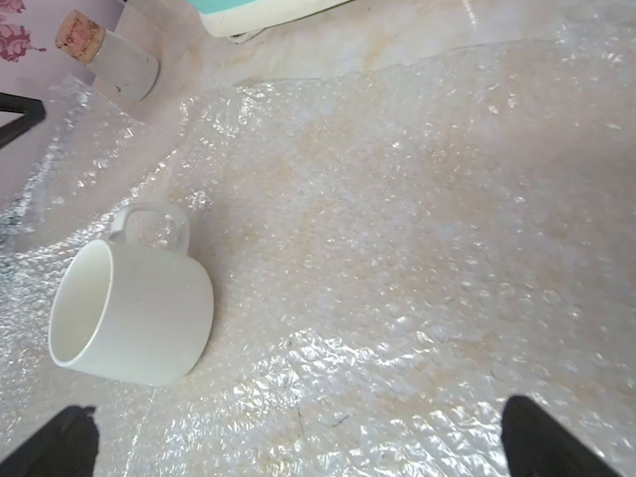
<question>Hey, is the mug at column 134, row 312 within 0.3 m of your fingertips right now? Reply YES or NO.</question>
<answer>YES.</answer>
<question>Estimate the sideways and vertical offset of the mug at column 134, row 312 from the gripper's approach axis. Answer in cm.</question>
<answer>Left by 11.0 cm and down by 10.4 cm.</answer>
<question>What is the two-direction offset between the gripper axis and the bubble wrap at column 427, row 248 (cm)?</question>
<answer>Right by 7.2 cm and down by 4.9 cm.</answer>
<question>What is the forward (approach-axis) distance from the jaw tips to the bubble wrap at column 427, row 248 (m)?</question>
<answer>Roughly 0.140 m.</answer>
